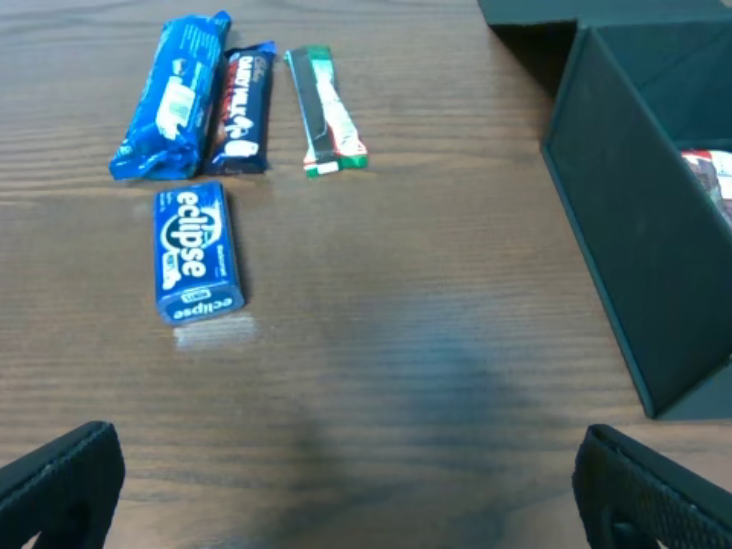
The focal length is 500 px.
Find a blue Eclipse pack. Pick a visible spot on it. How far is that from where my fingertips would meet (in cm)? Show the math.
Where the fingertips would meet: pixel (338, 451), depth ≈ 9.5 cm
Blue Eclipse pack: pixel (199, 290), depth ≈ 23.4 cm
Ahead = object depth − fingertip depth = 23.4 − 9.5 = 13.9 cm
Right of the fingertips ≈ -6.8 cm
Down from the fingertips ≈ -2.7 cm
Distance = √(ahead² + right² + down²) = √(13.9² + (-6.8)² + (-2.7)²) = 15.7 cm
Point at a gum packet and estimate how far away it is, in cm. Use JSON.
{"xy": [337, 151], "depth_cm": 30.3}
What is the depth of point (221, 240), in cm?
24.8
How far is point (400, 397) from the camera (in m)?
0.219
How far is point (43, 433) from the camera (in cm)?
21.7
